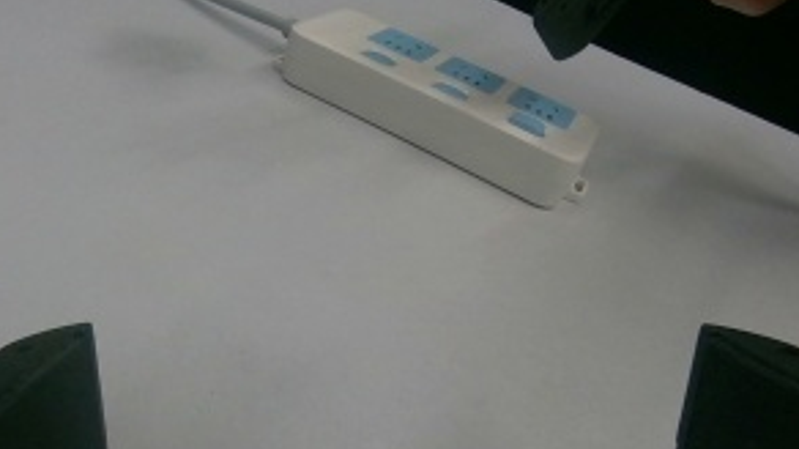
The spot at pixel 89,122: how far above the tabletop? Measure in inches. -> 0.0 inches.
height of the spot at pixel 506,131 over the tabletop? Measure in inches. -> 1.1 inches.
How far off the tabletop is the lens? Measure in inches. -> 5.6 inches.
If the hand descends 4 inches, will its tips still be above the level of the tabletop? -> No.
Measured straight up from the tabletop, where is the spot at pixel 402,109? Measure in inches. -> 0.6 inches.
